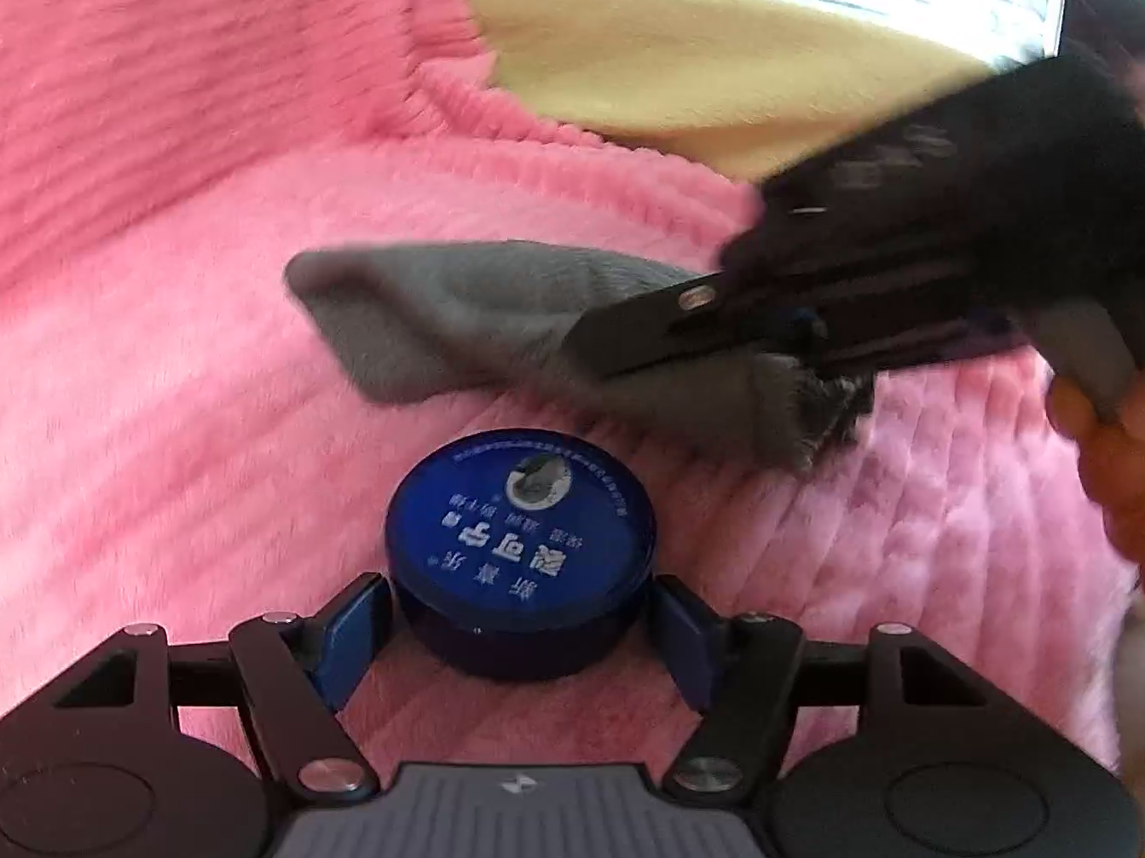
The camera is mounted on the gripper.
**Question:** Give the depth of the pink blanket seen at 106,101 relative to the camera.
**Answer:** 23.4 cm

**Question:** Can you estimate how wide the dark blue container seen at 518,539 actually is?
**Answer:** 5.5 cm

